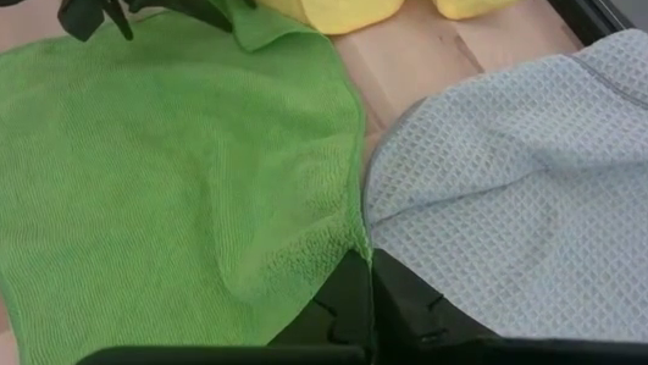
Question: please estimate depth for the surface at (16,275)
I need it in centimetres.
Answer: 26 centimetres

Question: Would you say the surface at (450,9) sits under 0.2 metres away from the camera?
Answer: no

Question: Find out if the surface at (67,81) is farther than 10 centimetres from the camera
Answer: yes

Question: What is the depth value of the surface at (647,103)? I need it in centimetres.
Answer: 29 centimetres

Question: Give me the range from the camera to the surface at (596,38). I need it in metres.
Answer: 0.34 metres

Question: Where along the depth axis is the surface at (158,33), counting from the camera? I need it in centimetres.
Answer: 34 centimetres

